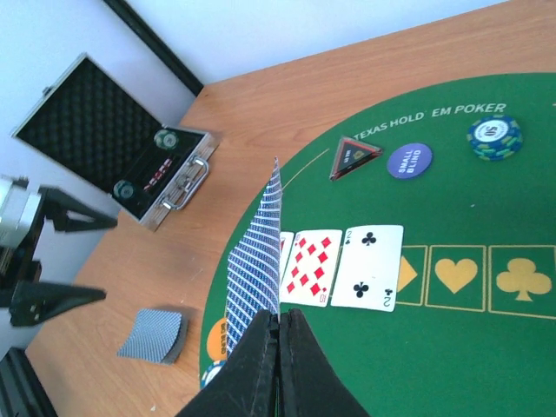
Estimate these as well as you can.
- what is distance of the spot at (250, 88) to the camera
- about 706 mm
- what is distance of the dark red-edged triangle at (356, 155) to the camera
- about 407 mm
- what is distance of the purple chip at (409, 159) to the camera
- about 363 mm
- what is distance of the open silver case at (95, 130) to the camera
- about 691 mm
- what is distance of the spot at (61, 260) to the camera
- about 733 mm
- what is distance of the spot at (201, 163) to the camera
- about 612 mm
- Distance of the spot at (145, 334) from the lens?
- about 434 mm
